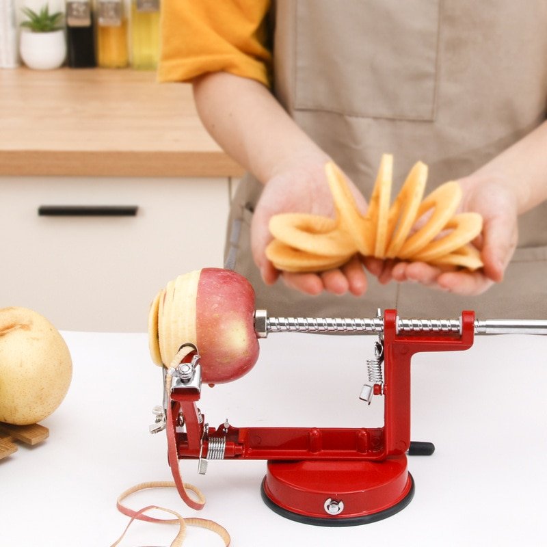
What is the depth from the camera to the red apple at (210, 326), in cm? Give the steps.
Opposite edges: (206, 267), (207, 384)
Physical span parallel to the image plane ≈ 7.4 cm
Apparent span = sqrt((207 - 206)^2 + (384 - 267)^2) = 117 px
Focal length ≈ 1500 px
Depth = focal length * physical span / apparent span = 1500 * 7.4 / 117 = 94.9 cm
